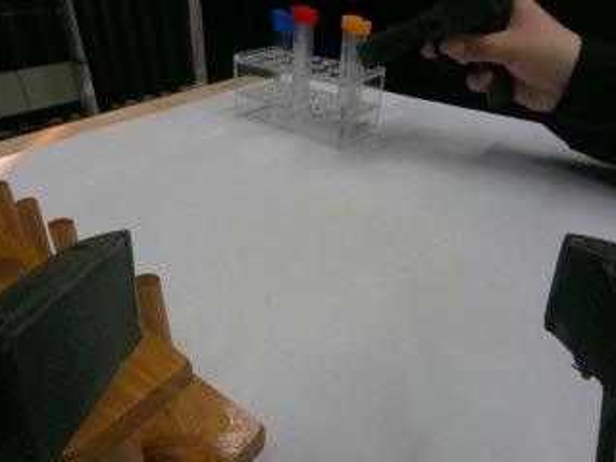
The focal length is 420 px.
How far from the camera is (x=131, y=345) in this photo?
3.36 inches

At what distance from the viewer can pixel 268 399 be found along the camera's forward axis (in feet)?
0.64

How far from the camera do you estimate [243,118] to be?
515mm

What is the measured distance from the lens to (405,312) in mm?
248

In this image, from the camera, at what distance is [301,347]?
22.3 cm

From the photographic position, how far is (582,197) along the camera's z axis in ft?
1.25

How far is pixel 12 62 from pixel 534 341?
7.569 ft

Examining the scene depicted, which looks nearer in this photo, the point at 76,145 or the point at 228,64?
the point at 76,145

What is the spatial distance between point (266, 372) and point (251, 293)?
0.195ft

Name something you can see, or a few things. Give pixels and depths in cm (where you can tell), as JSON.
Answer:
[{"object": "wooden rack", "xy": [156, 380], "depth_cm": 10.5}, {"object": "clear rack", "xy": [308, 95]}]

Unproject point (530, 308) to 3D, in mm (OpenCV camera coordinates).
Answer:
(136, 48, 257)

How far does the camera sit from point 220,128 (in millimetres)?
483

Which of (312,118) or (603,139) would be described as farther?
(312,118)

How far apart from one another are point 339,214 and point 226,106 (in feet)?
0.96

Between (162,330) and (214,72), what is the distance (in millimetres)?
1588

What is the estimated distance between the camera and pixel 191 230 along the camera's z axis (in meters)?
0.31

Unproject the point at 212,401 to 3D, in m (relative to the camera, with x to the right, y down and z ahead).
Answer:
(-0.041, 0.073, 0.177)

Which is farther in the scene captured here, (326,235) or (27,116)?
(27,116)
